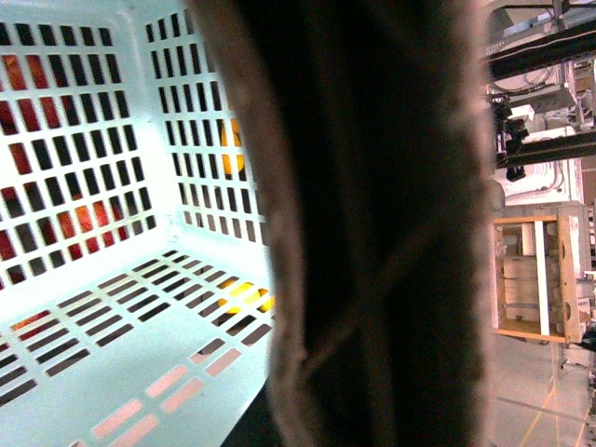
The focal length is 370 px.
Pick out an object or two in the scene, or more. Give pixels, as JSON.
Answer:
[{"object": "dark blurred bar", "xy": [372, 233]}]

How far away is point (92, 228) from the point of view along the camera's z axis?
301 millimetres

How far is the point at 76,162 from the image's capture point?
27.7 centimetres

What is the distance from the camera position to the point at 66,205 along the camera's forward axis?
0.921 feet

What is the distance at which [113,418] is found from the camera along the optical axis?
0.198 m

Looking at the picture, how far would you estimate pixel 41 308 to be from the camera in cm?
27.0

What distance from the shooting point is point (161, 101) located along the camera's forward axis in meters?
0.309

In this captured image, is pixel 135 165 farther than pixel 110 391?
Yes

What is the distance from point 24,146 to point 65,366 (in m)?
0.148

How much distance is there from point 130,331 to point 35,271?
0.095 m

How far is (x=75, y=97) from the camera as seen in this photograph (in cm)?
26.9

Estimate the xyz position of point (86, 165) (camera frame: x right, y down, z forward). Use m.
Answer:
(-0.150, -0.045, 0.261)

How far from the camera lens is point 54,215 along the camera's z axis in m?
0.276

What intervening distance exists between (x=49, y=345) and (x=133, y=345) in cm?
5.7

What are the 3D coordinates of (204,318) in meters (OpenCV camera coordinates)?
(-0.066, 0.064, 0.262)

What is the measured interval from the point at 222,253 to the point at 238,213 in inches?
1.72

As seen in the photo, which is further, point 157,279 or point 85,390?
point 157,279
